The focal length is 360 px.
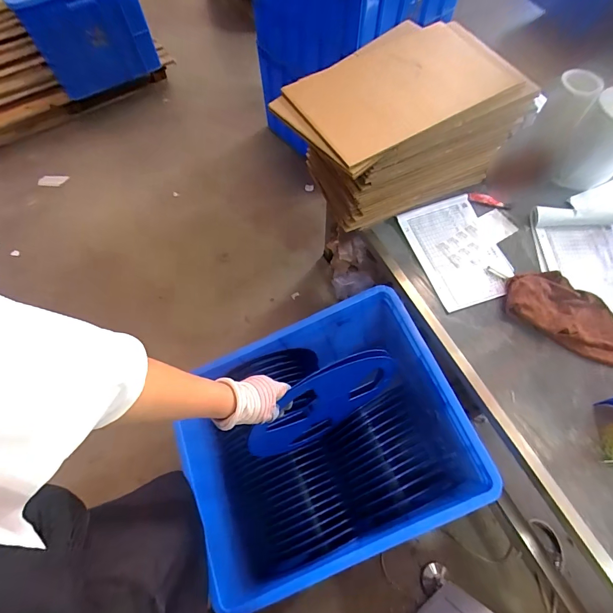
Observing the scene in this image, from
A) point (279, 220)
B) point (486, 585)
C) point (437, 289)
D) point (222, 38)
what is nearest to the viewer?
point (437, 289)

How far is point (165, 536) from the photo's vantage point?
460 mm

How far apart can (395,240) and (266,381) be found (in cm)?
57.5

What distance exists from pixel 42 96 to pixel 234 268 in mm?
1405

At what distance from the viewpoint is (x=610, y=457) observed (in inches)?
28.47

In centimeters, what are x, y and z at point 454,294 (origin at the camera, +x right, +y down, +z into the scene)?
(35.7, -3.0, 87.8)

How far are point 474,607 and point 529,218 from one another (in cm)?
88.1

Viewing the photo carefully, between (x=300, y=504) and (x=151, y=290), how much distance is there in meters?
1.06

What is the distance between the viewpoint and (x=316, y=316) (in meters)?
0.87

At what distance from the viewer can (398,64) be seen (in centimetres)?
76.5

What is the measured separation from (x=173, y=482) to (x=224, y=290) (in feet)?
2.89

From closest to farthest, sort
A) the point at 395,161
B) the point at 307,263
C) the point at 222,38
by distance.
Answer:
1. the point at 395,161
2. the point at 307,263
3. the point at 222,38

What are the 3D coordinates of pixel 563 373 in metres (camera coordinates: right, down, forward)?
(0.551, 0.144, 0.783)

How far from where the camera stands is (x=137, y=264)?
5.093 ft

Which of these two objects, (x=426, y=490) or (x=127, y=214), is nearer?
(x=426, y=490)

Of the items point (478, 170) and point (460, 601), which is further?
point (478, 170)

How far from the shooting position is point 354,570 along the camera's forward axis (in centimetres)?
102.1

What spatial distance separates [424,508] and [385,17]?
1.29 metres

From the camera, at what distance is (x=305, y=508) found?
2.568 ft

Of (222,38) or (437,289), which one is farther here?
(222,38)

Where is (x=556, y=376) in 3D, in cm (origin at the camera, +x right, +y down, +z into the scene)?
(53.5, 15.0, 78.3)

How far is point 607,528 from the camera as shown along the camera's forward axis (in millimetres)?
677

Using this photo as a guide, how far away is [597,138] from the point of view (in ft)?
2.96
